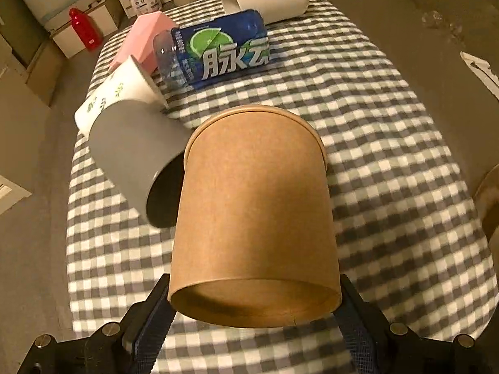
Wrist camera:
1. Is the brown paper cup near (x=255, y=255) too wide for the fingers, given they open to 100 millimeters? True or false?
false
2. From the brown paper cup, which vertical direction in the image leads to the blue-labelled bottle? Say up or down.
up
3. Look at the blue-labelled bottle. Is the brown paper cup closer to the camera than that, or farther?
closer
